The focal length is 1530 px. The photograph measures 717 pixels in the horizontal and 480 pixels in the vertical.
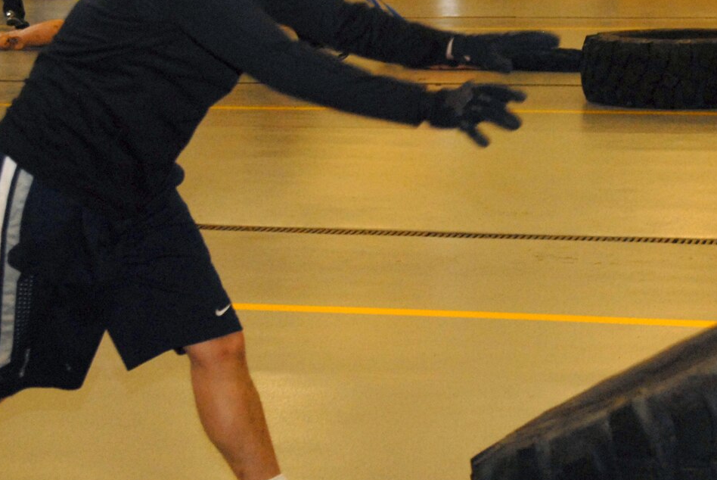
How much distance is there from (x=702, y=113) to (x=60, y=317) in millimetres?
6432

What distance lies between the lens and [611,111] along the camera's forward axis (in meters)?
8.94

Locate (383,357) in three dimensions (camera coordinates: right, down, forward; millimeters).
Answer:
(77, 353, 4608)

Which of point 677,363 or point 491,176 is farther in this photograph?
point 491,176

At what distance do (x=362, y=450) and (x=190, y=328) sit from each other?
3.19 feet

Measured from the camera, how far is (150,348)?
3.04 m

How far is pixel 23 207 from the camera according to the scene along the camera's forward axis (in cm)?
294

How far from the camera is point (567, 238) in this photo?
602 centimetres

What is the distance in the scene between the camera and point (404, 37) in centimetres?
315

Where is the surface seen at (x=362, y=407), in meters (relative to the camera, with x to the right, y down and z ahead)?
(0.01, 0.46, 4.18)

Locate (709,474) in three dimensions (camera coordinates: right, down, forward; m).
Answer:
(0.58, 0.38, 2.49)

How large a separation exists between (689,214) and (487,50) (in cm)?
353

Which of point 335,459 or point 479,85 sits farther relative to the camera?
point 335,459

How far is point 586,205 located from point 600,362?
217 centimetres

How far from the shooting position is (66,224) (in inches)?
115

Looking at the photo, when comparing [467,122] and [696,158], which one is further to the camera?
[696,158]

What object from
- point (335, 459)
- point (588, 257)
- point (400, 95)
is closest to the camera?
point (400, 95)

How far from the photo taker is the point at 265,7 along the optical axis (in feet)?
10.1

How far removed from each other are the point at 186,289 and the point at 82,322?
8.2 inches

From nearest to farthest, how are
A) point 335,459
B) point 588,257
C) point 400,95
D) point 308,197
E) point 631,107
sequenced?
point 400,95
point 335,459
point 588,257
point 308,197
point 631,107

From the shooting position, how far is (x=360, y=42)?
3165 mm

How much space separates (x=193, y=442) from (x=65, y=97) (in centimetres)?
132

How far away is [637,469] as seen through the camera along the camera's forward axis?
101 inches
